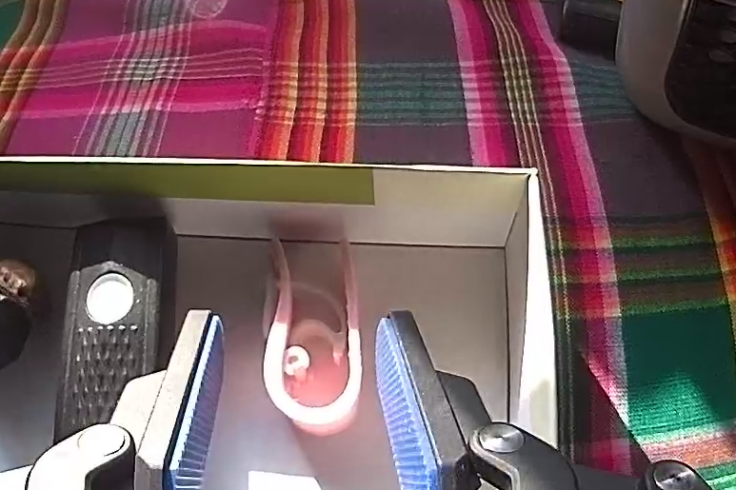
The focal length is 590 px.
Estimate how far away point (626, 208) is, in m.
0.153
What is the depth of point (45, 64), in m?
0.229
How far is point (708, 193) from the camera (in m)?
0.151
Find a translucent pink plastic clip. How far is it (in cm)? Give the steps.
Pixel: (310, 365)
Edge pixels: (267, 335), (360, 339)
Apparent size = sqrt((360 - 267)**2 + (339 - 335)**2) = 93 px
Physical size ~ 2.1 cm
Depth = focal length * physical size / apparent size = 590 * 2.1 / 93 = 13.3 cm
